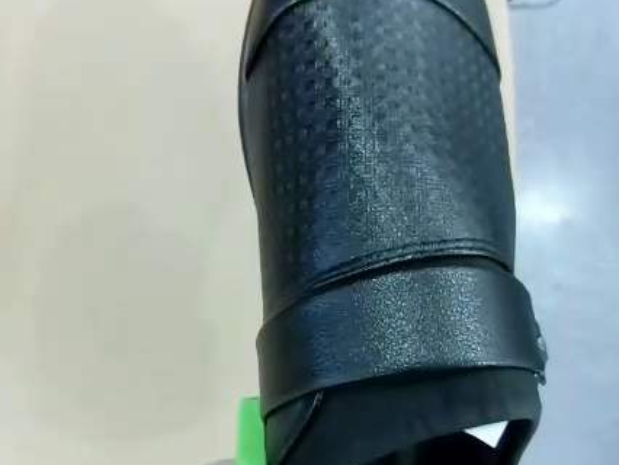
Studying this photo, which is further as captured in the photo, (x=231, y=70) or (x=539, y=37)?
(x=539, y=37)

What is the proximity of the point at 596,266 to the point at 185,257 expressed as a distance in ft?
4.15

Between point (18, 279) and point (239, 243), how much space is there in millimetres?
142

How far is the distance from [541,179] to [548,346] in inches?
16.86

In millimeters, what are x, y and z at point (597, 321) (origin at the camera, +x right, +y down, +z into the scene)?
(782, 222, 1267)

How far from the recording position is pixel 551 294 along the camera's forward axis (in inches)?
49.28

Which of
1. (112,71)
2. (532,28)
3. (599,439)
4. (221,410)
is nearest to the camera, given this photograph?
(112,71)

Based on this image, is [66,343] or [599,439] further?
[599,439]

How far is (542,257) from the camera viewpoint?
4.078ft

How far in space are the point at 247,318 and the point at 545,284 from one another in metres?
1.14

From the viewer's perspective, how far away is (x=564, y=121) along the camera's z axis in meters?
1.21

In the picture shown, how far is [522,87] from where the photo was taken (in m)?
1.20

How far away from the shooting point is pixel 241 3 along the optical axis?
28.5 cm

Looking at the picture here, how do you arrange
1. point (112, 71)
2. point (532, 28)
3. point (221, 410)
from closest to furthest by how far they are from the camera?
point (112, 71), point (221, 410), point (532, 28)

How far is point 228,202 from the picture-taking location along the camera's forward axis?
0.30 meters

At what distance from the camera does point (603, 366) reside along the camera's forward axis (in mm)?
1282

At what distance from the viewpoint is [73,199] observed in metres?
0.29

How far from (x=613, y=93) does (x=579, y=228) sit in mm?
379

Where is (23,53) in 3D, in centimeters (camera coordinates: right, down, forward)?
(-17.2, -11.5, 27.9)

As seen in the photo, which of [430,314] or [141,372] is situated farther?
[141,372]

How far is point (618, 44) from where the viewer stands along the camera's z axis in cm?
120.1

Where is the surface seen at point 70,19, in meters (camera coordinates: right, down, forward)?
(-0.140, -0.132, 0.279)

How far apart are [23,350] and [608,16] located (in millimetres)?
1496
